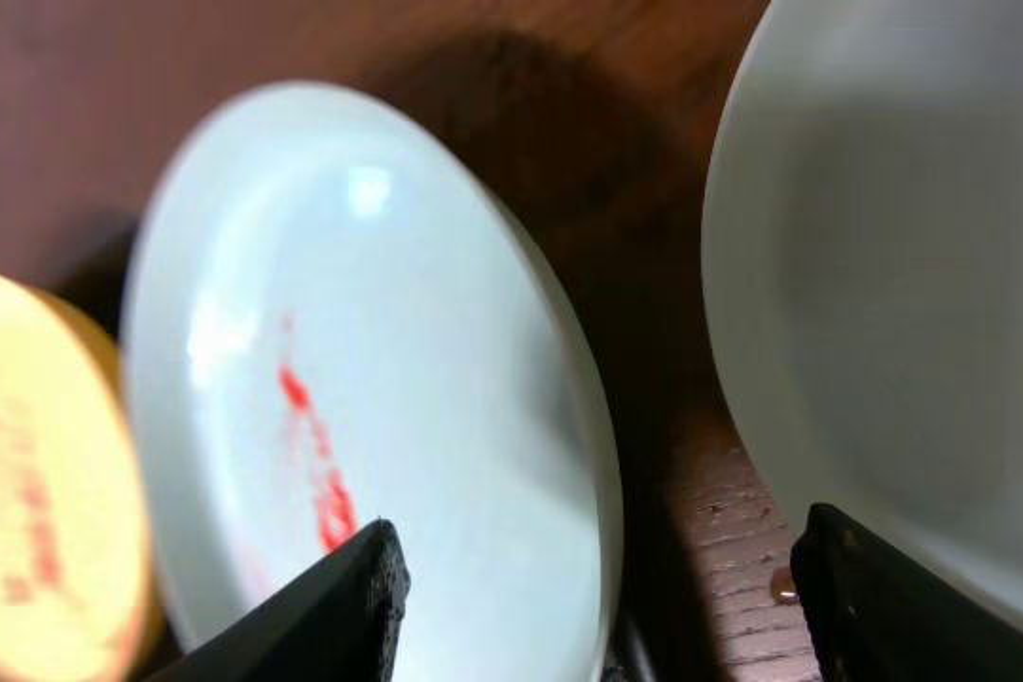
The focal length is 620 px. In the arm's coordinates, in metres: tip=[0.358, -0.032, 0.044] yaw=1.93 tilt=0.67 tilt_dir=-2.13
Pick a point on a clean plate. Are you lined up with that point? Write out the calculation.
Clean plate: at (970, 285)
Where the gripper would land if it went straight down: (690, 505)
Offset right in the picture ≈ 0.058 m
Offset up in the picture ≈ 0.047 m
Picture right, in the arm's axes = (cos(yaw), sin(yaw)) = (cos(1.93), sin(1.93)) = (-0.352, 0.936)
Picture up, in the arm's axes = (-sin(yaw), cos(yaw)) = (-0.936, -0.352)
Move = offset right × picture right + offset up × picture up = 0.058 × (-0.352, 0.936) + 0.047 × (-0.936, -0.352) = (-0.064, 0.038) m
Goal = tip + move = (0.358, -0.032) + (-0.064, 0.038) = (0.294, 0.006) m
Distance to move = √((-0.064)² + 0.038²) = 0.074 m
Lined up (within 0.02 m)? 0.074 ≥ 0.02, so no
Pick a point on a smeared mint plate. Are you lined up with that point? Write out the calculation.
Smeared mint plate: at (364, 436)
Where the gripper would land if it went straight down: (690, 505)
Offset right in the picture ≈ -0.105 m
Offset up in the picture ≈ 0.012 m
Picture right, in the arm's axes = (cos(yaw), sin(yaw)) = (cos(1.93), sin(1.93)) = (-0.352, 0.936)
Picture up, in the arm's axes = (-sin(yaw), cos(yaw)) = (-0.936, -0.352)
Move = offset right × picture right + offset up × picture up = -0.105 × (-0.352, 0.936) + 0.012 × (-0.936, -0.352) = (0.026, -0.103) m
Goal = tip + move = (0.358, -0.032) + (0.026, -0.103) = (0.384, -0.135) m
Distance to move = √(0.026² + (-0.103)²) = 0.106 m
Lined up (within 0.02 m)? 0.106 ≥ 0.02, so no
